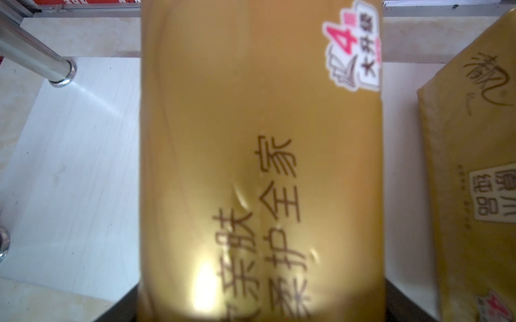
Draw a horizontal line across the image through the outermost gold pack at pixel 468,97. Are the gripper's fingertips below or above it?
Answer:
below
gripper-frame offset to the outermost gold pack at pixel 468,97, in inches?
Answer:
4.4 right / 2.8 up / 1.5 forward
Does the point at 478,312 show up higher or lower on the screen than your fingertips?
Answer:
lower
